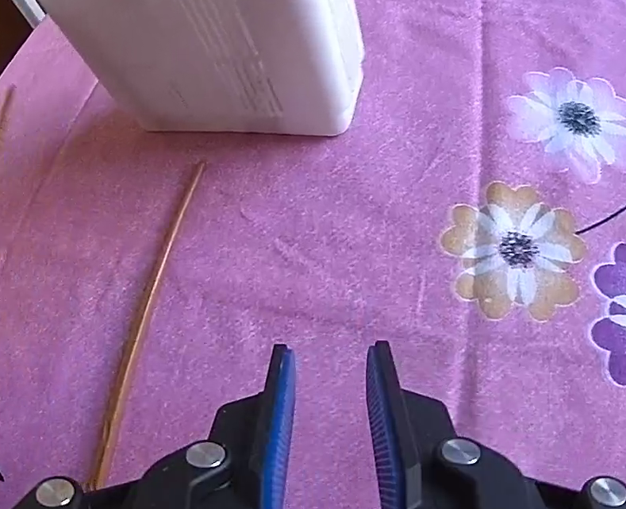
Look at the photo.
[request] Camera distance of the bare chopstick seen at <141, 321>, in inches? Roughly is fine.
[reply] 9 in.
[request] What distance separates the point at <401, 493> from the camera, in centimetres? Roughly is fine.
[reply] 7 cm.
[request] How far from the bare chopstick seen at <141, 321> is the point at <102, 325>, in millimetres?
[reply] 24 mm.
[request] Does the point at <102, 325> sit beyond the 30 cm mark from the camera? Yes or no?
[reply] No.
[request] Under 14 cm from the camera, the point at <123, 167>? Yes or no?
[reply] No.
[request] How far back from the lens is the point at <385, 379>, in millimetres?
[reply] 103 mm.
